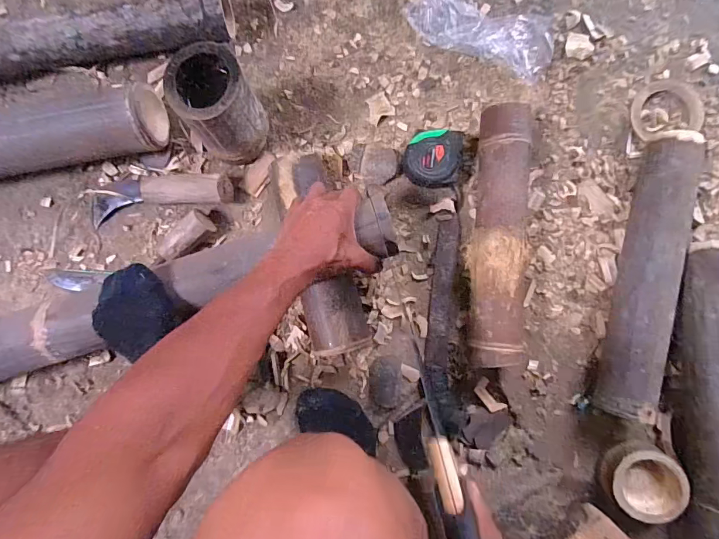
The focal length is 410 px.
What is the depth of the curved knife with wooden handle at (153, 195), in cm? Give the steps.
Edge pixels: (92, 207), (231, 182)
Actual size ≈ 21.0 cm
Size in pixels = √((231 - 92)² + (207 - 182)²) = 141 px
Depth = focal length × actual size / size in pixels = 410 × 21.0 / 141 = 61.1 cm
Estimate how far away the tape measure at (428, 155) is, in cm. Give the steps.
Edge pixels: (401, 158), (463, 158)
Actual size ≈ 8.7 cm
Size in pixels = 463 - 401 = 62 px
Depth = focal length × actual size / size in pixels = 410 × 8.7 / 62 = 57.5 cm
